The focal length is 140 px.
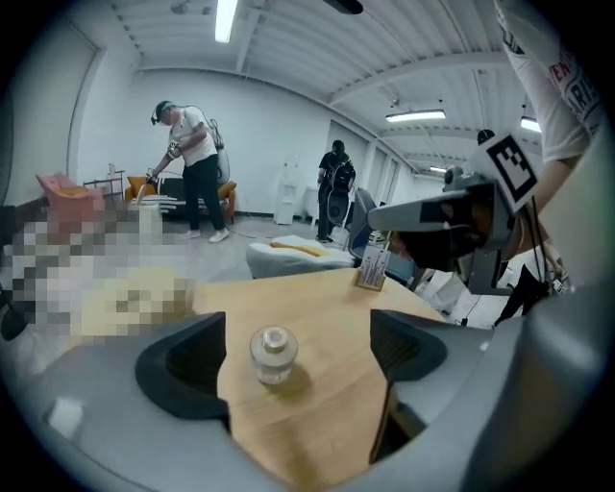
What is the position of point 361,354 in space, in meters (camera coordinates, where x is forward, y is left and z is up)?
(0.253, -0.119, -0.236)

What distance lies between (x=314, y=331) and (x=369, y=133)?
513.5 centimetres

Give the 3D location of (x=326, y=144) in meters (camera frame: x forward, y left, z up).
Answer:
(3.071, -0.493, 2.389)

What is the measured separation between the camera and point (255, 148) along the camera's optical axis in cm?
241.2

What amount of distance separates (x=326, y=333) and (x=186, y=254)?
1.499 metres

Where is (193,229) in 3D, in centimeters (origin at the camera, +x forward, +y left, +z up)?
(146.7, 133.1, 17.3)

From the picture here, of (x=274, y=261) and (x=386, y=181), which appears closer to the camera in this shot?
(x=274, y=261)

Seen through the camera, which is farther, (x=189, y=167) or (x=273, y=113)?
(x=273, y=113)

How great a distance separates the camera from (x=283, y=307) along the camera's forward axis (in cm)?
34.0

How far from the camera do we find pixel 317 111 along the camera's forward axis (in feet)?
8.577

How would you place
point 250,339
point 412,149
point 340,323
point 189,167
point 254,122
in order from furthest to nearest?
point 412,149 → point 254,122 → point 189,167 → point 340,323 → point 250,339

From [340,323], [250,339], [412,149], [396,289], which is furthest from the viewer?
[412,149]

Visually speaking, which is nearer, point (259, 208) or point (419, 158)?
point (259, 208)

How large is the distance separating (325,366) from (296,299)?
18.6cm

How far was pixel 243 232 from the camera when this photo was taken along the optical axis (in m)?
2.013

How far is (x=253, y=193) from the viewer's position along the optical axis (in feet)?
9.054

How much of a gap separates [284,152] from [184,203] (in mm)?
2121

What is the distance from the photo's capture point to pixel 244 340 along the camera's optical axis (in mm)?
237

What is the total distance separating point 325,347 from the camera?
260mm

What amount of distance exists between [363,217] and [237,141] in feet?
9.026

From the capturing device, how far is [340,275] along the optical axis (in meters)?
0.543

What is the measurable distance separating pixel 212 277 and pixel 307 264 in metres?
0.803

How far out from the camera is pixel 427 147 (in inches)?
126.87
